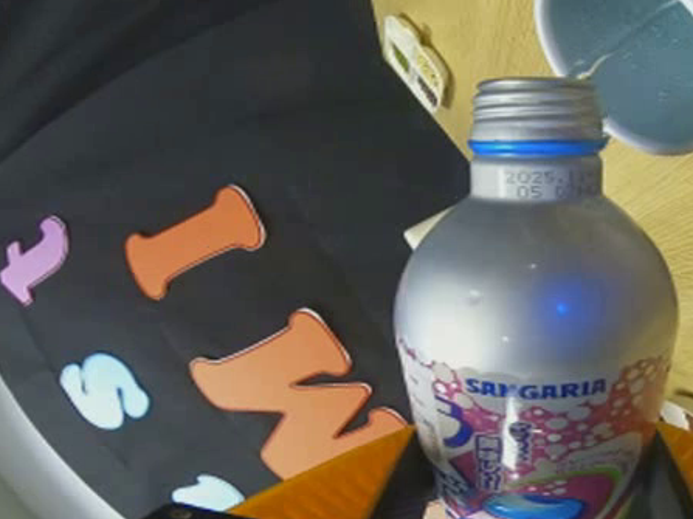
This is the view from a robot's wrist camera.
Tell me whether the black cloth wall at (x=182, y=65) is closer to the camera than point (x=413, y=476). No
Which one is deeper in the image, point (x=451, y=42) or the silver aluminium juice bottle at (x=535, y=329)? point (x=451, y=42)
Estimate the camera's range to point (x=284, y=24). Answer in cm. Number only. 77.1
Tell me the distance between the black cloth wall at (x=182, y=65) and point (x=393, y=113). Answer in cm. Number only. 38.3
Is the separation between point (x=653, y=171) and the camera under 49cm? Yes
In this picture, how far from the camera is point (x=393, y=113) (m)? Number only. 0.753
